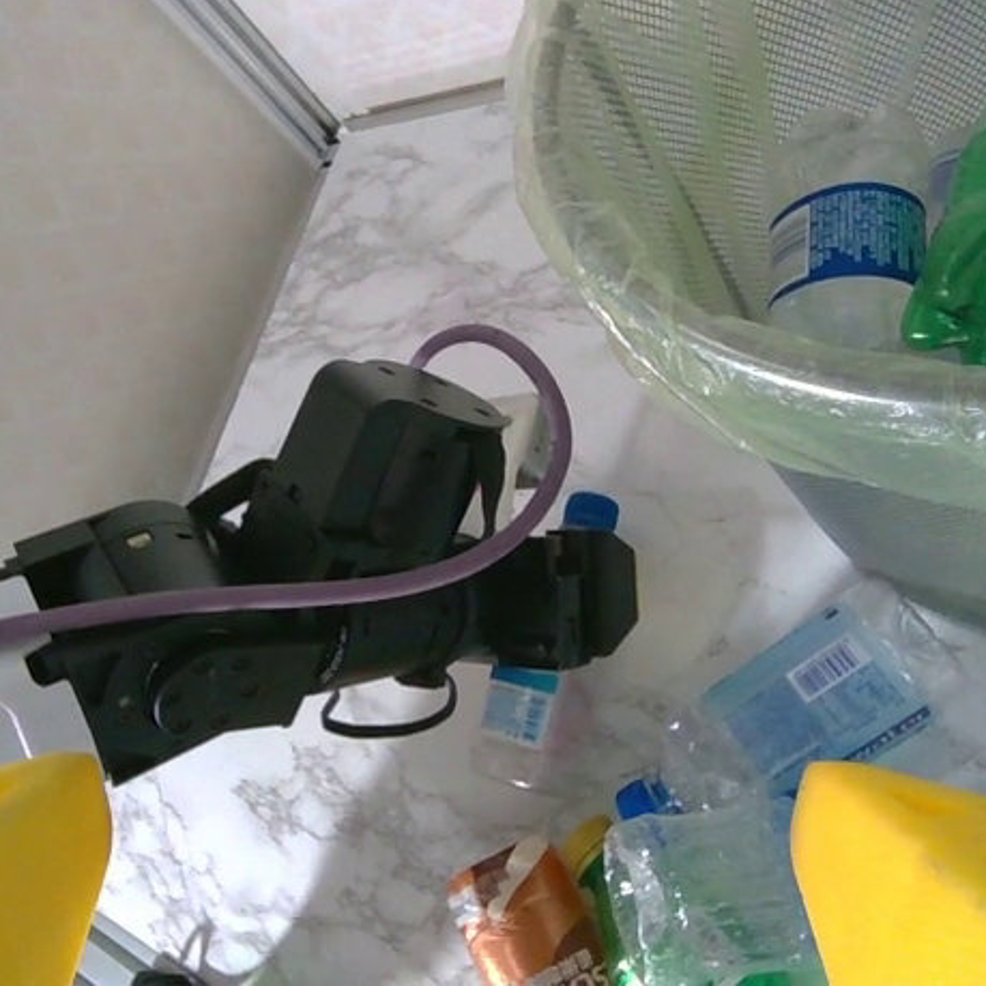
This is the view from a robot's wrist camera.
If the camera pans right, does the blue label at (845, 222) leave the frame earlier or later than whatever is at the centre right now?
later
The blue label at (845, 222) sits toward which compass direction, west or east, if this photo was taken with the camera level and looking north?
east
